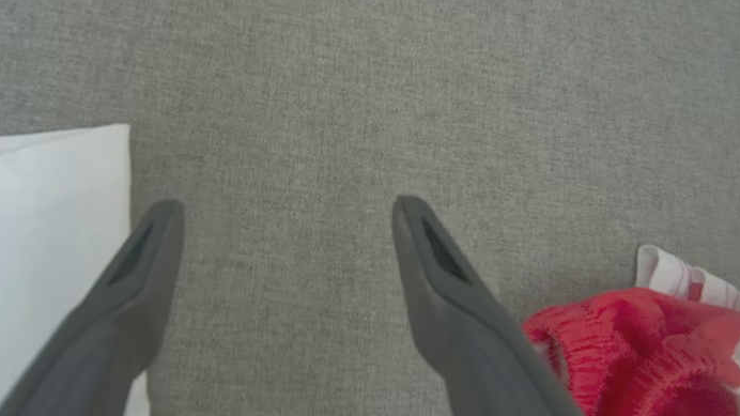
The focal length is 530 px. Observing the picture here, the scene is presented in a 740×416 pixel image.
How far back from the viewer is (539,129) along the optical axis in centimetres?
19.0

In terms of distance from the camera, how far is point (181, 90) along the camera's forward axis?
150mm

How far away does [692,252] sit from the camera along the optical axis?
20.4 cm

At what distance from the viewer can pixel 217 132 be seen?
0.496ft

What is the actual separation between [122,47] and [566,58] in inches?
6.07

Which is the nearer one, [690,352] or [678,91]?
[690,352]

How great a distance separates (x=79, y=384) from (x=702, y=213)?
21.8cm

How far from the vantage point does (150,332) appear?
0.272 ft

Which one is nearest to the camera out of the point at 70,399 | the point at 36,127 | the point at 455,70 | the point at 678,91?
the point at 70,399

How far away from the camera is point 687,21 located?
231 millimetres

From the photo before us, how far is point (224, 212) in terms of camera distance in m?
0.147

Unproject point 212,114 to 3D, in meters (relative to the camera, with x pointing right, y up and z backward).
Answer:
(-0.047, 0.028, -0.152)

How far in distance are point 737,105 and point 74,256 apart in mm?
254

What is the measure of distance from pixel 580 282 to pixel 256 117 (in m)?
0.119

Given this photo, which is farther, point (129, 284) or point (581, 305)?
point (581, 305)

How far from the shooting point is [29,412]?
59 millimetres

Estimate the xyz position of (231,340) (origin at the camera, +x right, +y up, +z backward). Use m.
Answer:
(-0.038, -0.036, -0.142)

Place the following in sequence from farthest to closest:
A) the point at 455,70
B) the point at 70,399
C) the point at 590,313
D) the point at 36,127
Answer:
the point at 455,70 > the point at 590,313 > the point at 36,127 > the point at 70,399

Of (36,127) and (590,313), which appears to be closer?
(36,127)

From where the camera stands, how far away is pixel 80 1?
146 mm

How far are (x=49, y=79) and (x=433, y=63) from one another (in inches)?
4.73

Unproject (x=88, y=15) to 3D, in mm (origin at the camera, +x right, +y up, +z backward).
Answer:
(-83, 57, -146)

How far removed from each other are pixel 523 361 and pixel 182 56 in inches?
5.06
